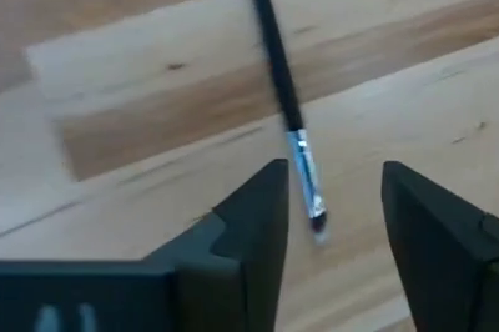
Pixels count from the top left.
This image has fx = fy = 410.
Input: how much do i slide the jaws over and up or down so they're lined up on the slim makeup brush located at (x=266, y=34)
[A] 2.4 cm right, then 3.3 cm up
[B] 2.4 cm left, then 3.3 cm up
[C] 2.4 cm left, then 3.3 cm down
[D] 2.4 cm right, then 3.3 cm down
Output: B
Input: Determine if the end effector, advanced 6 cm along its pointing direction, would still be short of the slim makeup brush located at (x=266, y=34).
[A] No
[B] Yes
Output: A
